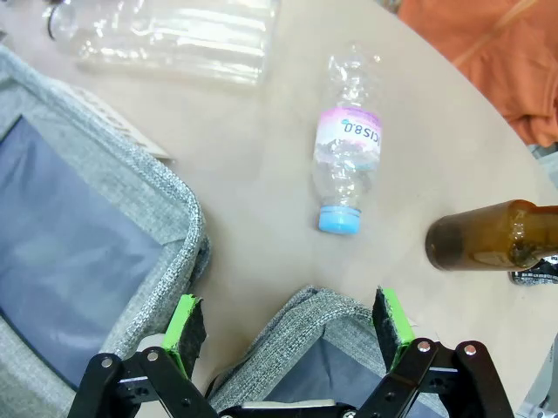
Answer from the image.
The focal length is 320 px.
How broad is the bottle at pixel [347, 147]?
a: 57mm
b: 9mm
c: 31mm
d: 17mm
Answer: a: 57mm
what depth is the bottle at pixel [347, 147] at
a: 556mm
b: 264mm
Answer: b: 264mm
